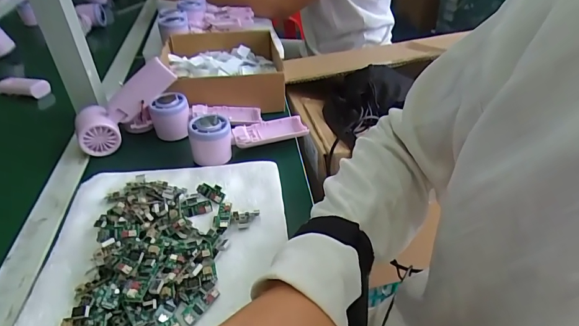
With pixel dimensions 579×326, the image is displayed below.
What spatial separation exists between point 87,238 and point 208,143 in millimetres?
177

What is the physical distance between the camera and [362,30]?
1.002 metres

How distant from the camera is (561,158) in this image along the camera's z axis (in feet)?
0.673

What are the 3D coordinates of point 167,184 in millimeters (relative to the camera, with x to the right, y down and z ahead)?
(-147, 26, 468)

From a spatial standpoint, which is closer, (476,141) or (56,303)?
(476,141)

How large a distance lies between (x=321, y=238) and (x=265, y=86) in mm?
371

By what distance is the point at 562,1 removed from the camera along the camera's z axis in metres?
0.208

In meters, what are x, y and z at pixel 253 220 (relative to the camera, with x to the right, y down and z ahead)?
(-0.040, 0.064, 0.430)

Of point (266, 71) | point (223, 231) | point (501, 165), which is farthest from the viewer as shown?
point (266, 71)

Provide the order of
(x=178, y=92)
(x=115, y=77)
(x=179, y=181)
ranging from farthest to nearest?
(x=115, y=77) → (x=178, y=92) → (x=179, y=181)

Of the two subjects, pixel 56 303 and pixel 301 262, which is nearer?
pixel 301 262

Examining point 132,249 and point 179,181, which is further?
point 179,181

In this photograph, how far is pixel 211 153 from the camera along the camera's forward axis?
1.702 feet

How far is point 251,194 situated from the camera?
0.468 metres

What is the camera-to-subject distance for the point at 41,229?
44.3 centimetres

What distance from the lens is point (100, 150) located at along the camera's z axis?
0.542m

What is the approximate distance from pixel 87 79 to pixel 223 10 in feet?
1.221

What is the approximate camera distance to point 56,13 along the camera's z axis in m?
0.510

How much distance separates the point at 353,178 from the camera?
1.158ft

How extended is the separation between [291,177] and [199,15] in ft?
1.488

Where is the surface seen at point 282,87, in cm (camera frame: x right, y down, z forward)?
(-1.2, -12.2, 62.7)

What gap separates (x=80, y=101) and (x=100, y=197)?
7.72 inches

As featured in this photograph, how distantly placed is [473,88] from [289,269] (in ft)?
0.593
